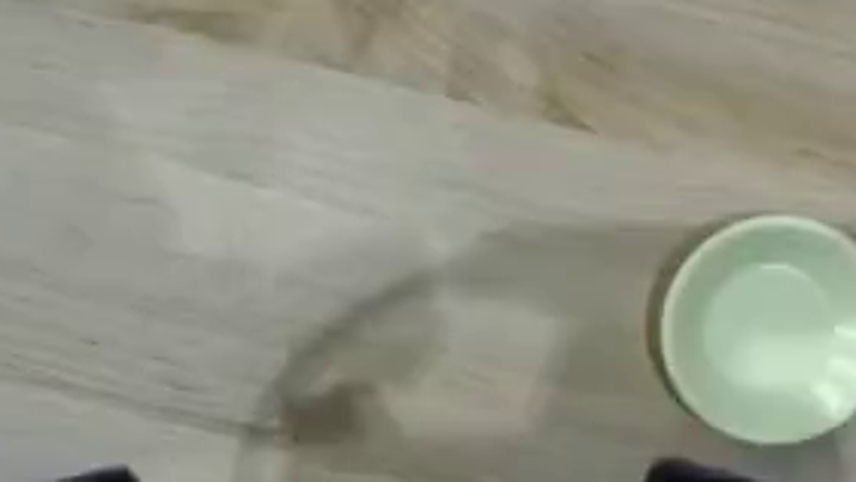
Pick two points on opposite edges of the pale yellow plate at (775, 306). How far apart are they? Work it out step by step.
Actual span: about 7.8 cm
Edge pixels: (772, 218), (772, 443)
Span in pixels = 443 - 218 = 225 px
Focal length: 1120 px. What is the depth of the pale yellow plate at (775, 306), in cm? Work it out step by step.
Distance from the camera = focal length * actual span / span in pixels = 1120 * 7.8 / 225 = 38.8 cm
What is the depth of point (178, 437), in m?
0.41
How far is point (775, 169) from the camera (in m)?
0.39
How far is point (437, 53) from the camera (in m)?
0.39
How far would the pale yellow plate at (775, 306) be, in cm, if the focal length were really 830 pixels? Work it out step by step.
Distance from the camera = focal length * actual span / span in pixels = 830 * 7.8 / 225 = 28.8 cm
